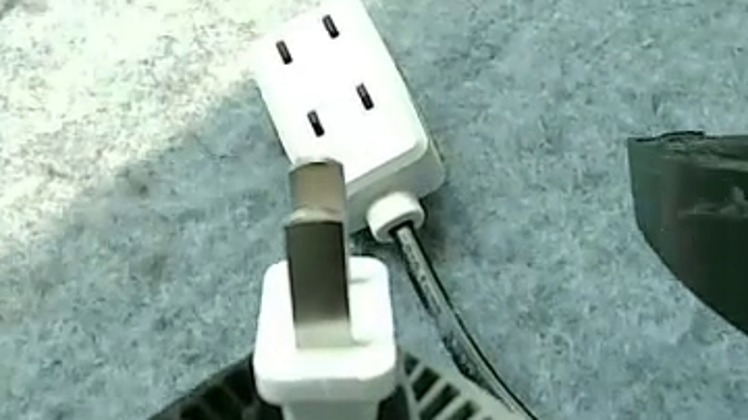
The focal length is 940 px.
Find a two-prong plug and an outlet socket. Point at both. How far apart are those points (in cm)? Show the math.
Two-prong plug: pixel (321, 325), depth ≈ 10.3 cm
Outlet socket: pixel (348, 105), depth ≈ 20.1 cm
Gap across the image ≈ 3.7 cm
Depth gap = 20.1 - 10.3 = 9.8 cm
Total distance = √(gap across the image² + depth gap²) = √(3.7² + 9.8²) = 10.5 cm
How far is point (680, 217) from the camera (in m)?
0.114
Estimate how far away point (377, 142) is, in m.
0.195
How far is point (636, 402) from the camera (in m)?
0.187
